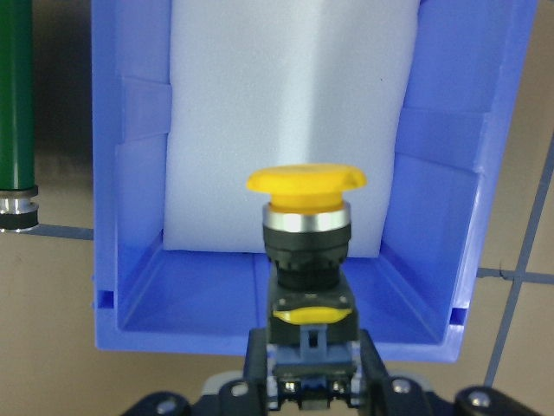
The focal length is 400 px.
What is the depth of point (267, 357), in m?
0.135
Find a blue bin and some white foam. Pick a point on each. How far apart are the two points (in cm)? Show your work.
Blue bin: at (162, 301), depth ≈ 24.8 cm
White foam: at (283, 81), depth ≈ 29.3 cm
Offset in the image plane ≈ 16.7 cm
Depth offset = 29.3 - 24.8 = 4.5 cm
Total distance = √(offset in the image plane² + depth offset²) = √(16.7² + 4.5²) = 17.3 cm
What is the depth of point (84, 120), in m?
0.317
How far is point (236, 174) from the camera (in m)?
0.308
